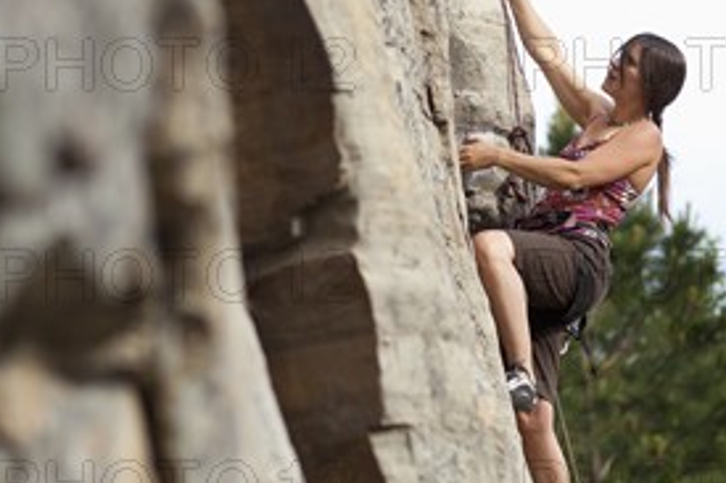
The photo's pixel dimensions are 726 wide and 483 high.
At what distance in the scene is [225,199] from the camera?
5554 mm

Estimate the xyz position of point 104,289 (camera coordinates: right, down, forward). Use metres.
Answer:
(-0.53, 0.10, 4.82)

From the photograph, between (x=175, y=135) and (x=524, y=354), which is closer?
(x=175, y=135)

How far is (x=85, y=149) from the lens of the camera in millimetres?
4690

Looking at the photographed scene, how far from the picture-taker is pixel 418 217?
761 cm

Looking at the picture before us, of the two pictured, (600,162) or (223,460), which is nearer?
(223,460)

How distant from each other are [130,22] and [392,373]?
2569 mm

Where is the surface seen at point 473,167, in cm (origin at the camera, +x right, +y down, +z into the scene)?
(44, -29, 933)

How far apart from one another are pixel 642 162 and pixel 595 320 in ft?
63.5

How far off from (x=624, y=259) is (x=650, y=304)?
0.64 metres

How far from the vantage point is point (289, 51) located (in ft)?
23.4

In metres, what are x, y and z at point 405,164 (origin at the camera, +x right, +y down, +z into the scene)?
(0.14, -0.25, 7.62)

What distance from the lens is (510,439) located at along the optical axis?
26.6 ft

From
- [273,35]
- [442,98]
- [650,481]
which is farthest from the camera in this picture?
[650,481]

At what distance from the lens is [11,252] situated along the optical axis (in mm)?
4494

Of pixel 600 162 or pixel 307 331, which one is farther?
pixel 600 162

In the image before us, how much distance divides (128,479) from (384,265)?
244cm

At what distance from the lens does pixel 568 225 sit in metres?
9.60

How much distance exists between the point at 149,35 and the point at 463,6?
5.48 m

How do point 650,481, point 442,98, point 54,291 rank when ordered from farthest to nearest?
point 650,481 → point 442,98 → point 54,291

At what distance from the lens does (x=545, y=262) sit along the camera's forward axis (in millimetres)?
9394

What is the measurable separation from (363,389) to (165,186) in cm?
216

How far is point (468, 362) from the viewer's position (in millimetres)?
7813
